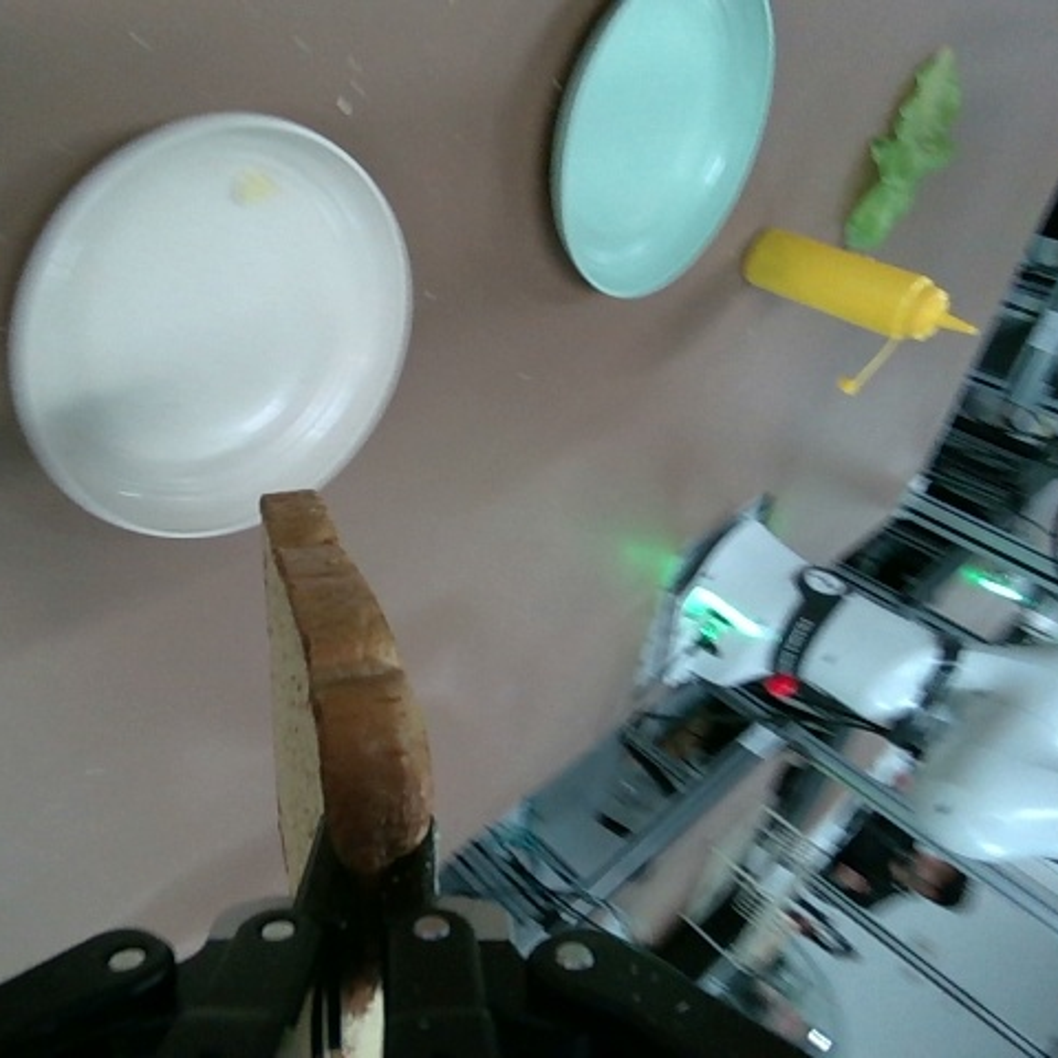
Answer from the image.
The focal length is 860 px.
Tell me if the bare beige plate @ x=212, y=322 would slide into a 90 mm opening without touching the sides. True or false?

False

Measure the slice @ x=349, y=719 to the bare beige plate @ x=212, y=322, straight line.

307 mm

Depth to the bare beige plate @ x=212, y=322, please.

398 mm

